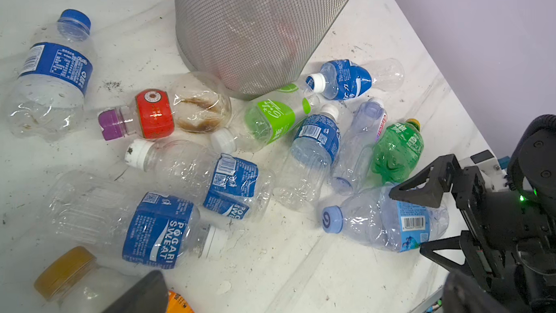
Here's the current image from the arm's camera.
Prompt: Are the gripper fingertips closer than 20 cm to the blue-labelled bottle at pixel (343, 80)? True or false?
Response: False

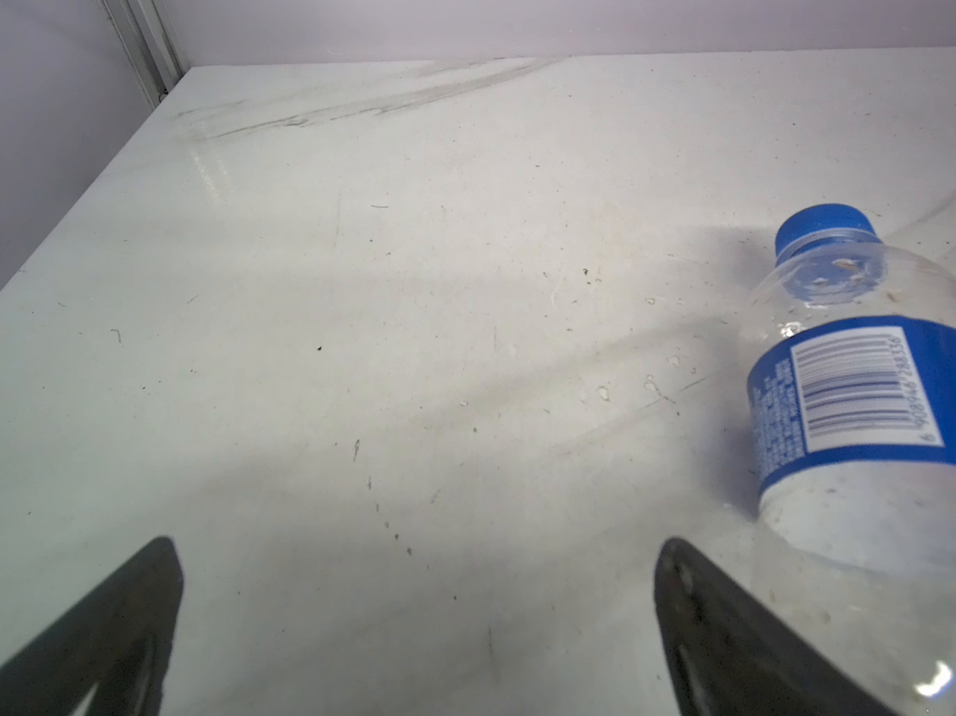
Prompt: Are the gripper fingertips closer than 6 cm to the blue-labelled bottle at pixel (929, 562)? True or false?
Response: False

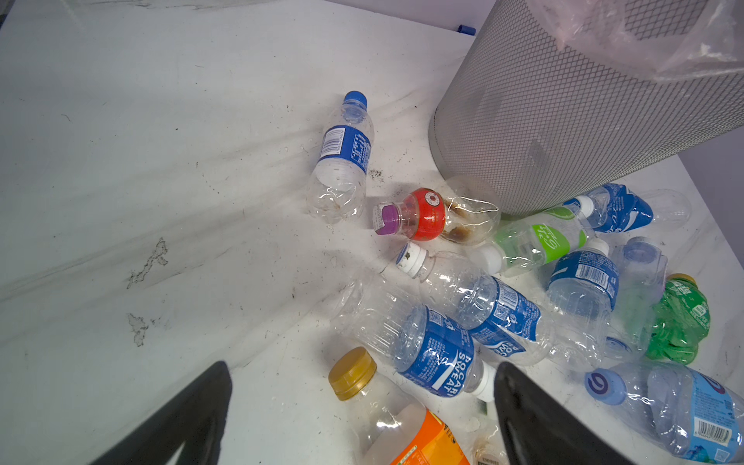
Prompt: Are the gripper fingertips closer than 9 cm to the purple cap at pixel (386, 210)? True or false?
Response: False

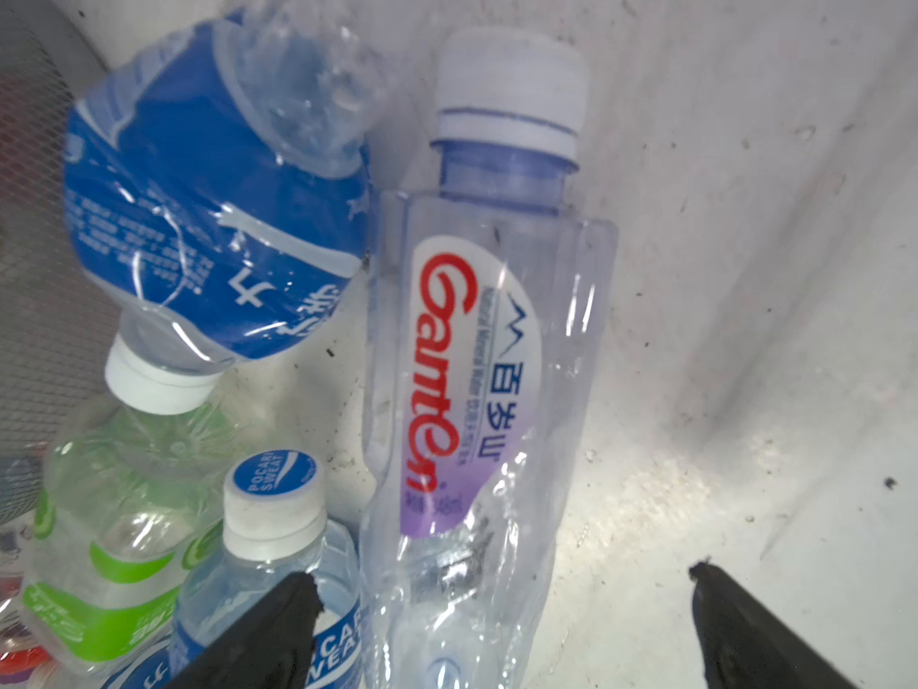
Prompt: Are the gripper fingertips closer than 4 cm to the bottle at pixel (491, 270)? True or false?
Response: False

